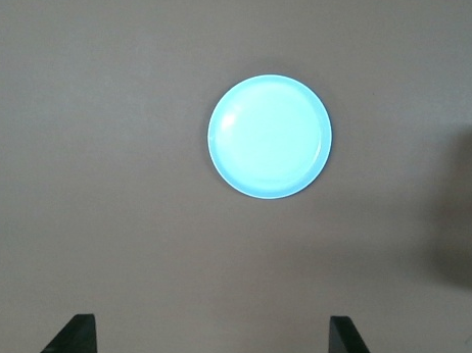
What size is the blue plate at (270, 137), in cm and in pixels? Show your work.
Actual size ≈ 18.7 cm
Edge pixels: (269, 74), (269, 198)
Size in pixels = 198 − 74 = 124 px
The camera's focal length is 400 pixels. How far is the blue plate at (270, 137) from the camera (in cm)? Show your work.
Distance from the camera = focal length × actual size / size in pixels = 400 × 18.7 / 124 = 60.3 cm
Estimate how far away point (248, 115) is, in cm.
60.6
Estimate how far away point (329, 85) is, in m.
0.602
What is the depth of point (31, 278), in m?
0.667
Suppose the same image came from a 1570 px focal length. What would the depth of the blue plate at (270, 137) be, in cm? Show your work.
Distance from the camera = focal length × actual size / size in pixels = 1570 × 18.7 / 124 = 236.8 cm
